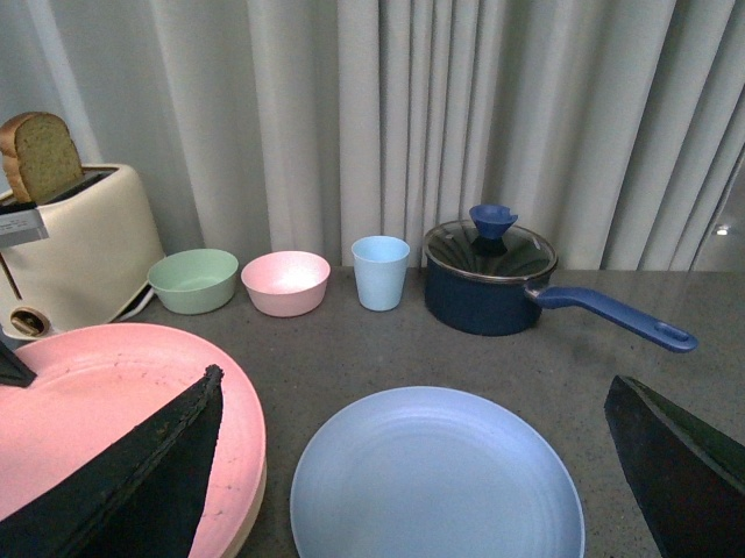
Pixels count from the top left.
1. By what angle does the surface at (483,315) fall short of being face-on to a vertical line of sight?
87°
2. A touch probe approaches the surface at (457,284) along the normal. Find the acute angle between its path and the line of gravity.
85°
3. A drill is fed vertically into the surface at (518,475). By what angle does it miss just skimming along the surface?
83°
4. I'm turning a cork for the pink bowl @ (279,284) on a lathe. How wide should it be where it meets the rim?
4 inches
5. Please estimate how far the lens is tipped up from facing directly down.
60°
